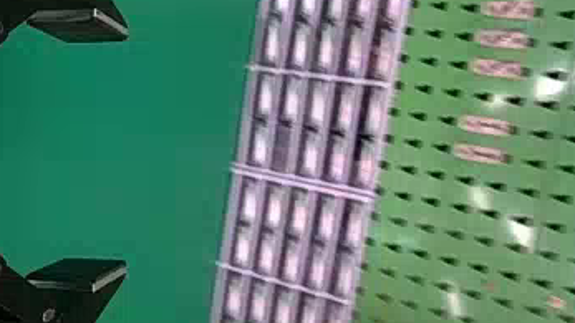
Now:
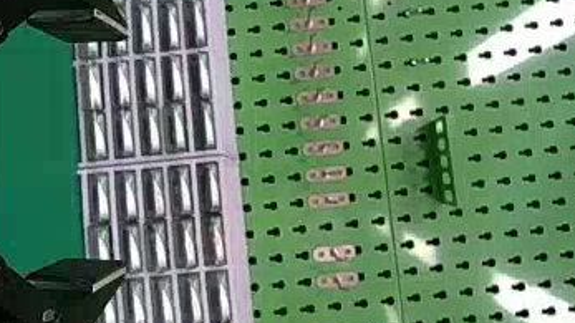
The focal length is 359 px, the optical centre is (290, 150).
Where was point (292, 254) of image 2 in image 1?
[437, 115]
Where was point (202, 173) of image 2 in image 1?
out of view
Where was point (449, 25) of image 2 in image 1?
out of view
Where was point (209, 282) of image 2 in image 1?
[363, 96]
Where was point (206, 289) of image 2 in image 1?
[358, 101]
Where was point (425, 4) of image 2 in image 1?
out of view
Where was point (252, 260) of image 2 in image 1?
[393, 113]
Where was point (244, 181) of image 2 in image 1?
[407, 30]
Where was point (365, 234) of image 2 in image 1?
[526, 115]
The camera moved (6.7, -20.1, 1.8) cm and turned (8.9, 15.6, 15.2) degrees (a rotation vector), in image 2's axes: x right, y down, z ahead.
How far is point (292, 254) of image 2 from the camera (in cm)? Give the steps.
Same point in image 1: (437, 115)
Lens distortion: small
Corrected for the turn = (437, 115) rotated by (-8.9, -15.6, -15.2) degrees = (326, 149)
Shift in y = 149 − 254 = -105 px
Pixels from centre = 149 − 150 = -1 px
Depth = (focal length × move down − pixels from centre × move ahead) / shift = (359 × (-20.1) − (-1) × 1.8) / (-105) = (-7215.9 − (-1.8)) / (-105) = -7214.1 / (-105) = 68.7 cm
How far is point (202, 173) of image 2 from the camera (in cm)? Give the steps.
Same point in image 1: out of view, so can't triangulate
Depth by eye ≈ 54.4 cm
